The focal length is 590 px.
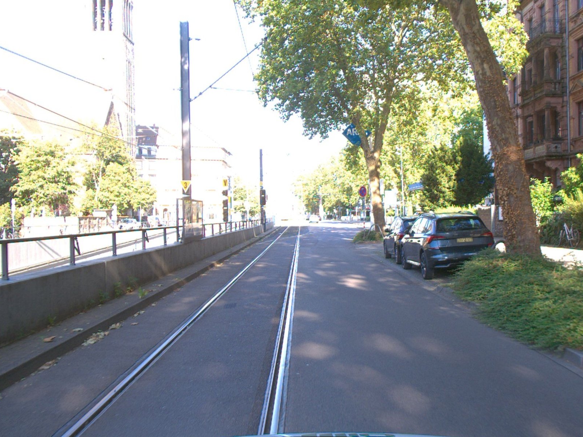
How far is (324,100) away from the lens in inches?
1478

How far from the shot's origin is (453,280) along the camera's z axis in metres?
12.0

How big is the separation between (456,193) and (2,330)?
128 feet

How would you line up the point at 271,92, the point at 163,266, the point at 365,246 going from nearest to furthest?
the point at 163,266
the point at 365,246
the point at 271,92

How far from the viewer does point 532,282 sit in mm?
8168

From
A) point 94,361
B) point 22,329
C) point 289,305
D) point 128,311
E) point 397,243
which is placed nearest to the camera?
point 94,361

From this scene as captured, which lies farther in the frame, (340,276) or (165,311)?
(340,276)

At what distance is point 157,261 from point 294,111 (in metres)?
23.1

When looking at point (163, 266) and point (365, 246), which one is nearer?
point (163, 266)

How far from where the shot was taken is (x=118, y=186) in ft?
220

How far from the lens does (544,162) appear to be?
1459 inches

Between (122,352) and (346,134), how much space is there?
113ft

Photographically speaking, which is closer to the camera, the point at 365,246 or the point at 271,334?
the point at 271,334

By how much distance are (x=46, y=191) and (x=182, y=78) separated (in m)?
33.2

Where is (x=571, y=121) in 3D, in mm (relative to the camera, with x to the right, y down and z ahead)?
(16822, -5548, 34684)

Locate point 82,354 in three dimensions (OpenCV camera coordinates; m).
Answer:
(-2.32, 1.44, 6.65)

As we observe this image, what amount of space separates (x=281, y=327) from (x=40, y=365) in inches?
119

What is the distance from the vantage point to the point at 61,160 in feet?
160

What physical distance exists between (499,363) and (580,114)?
32.9 meters

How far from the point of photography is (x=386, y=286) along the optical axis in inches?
490

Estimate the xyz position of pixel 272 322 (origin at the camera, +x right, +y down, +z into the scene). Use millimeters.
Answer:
(-265, 1402, 8363)

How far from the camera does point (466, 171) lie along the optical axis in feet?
140

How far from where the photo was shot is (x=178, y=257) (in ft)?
51.1
